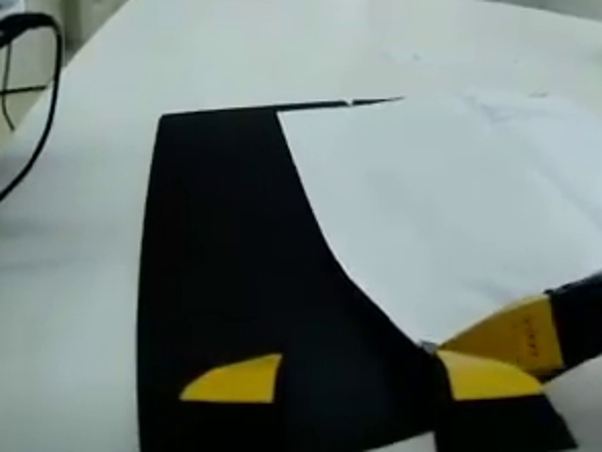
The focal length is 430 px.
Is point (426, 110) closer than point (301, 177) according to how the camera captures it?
No

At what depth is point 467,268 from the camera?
23.4 cm

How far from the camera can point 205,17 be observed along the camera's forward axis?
682 mm

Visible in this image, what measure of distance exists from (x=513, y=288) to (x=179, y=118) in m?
0.31

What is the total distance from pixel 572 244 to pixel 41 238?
0.35m

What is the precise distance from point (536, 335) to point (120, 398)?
17.6 cm

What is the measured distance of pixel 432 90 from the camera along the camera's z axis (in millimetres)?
452

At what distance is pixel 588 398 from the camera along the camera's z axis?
16.7cm

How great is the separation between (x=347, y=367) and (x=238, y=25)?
604 mm

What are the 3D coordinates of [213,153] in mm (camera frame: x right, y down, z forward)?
(-70, -57, 333)

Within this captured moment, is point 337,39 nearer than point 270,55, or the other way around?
point 270,55

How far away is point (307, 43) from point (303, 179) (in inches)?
13.46

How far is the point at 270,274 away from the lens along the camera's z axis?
23.7 centimetres

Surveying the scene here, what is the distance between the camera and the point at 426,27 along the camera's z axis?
2.272 feet

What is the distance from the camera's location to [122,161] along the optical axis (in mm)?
321

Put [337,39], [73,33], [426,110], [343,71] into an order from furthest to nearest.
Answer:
1. [73,33]
2. [337,39]
3. [343,71]
4. [426,110]

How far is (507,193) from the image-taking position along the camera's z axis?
288 millimetres

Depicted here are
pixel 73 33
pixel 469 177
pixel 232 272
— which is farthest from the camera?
pixel 73 33

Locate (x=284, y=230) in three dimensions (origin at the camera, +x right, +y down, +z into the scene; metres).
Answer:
(-0.010, 0.003, 0.265)

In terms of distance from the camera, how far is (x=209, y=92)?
0.42 m

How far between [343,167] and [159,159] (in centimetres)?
14.6

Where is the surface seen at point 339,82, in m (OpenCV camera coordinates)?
(0.041, -0.159, 0.454)
